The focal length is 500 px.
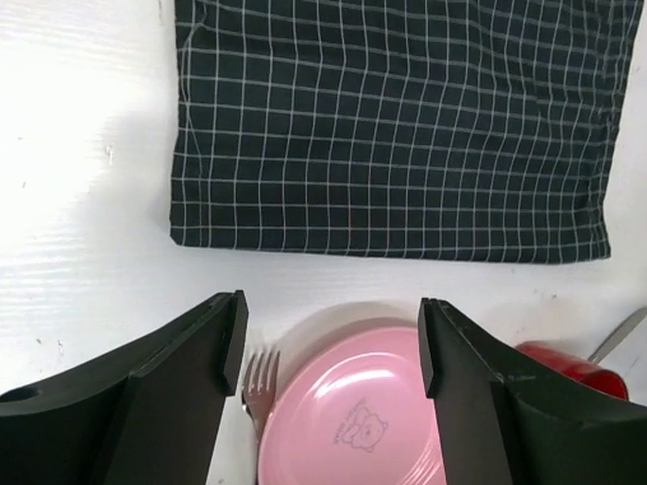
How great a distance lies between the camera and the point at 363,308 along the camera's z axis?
40.6cm

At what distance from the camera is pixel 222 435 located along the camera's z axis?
0.38 meters

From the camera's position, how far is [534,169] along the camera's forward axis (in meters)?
0.44

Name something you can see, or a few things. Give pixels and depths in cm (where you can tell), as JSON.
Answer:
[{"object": "knife", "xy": [623, 334], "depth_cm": 53.3}, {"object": "fork", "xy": [257, 381], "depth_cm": 37.9}, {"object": "plate", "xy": [355, 449], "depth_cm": 42.1}, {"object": "placemat", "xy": [400, 94], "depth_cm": 37.7}, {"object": "mug", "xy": [572, 368]}]

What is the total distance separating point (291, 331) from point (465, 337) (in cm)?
28.8

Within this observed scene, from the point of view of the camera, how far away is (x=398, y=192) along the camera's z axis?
0.40 m

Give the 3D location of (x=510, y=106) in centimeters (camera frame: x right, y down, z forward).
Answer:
(15.8, -11.6, 41.7)

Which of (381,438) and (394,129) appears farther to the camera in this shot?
(381,438)

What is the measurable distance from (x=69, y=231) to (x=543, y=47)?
0.40 meters

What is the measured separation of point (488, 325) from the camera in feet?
1.51

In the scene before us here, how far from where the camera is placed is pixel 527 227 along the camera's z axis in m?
0.45

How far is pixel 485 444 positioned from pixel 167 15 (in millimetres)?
320

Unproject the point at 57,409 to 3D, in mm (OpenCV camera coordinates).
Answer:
(-35, 22, 66)

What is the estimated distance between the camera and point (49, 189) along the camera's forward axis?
12.17 inches

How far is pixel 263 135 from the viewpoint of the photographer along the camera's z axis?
1.129 feet

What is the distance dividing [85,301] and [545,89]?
0.40 meters

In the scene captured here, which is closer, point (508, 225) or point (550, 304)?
point (508, 225)

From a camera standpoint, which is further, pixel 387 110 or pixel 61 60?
pixel 387 110
